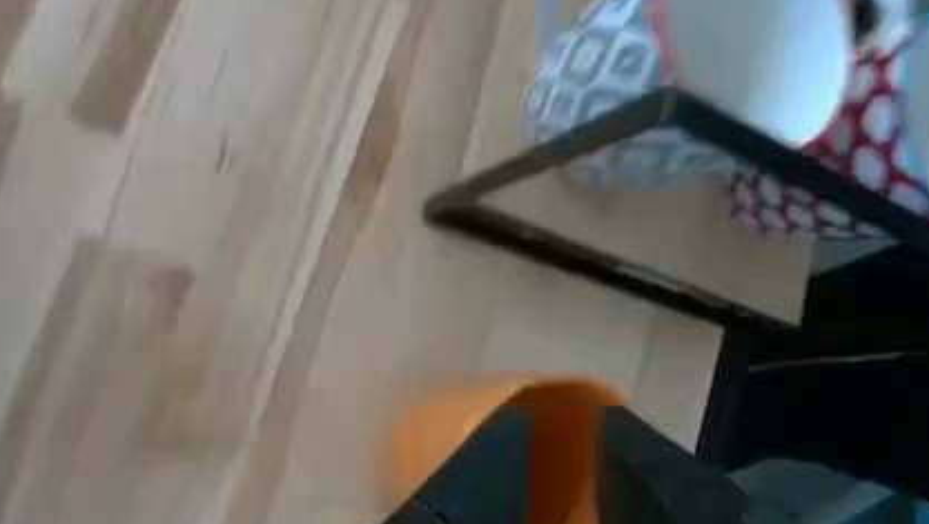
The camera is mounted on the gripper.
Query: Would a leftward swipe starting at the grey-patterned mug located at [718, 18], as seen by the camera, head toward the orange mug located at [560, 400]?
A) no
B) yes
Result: B) yes
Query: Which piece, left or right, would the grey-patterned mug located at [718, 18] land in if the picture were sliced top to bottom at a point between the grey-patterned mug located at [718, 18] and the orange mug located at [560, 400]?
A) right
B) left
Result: A) right
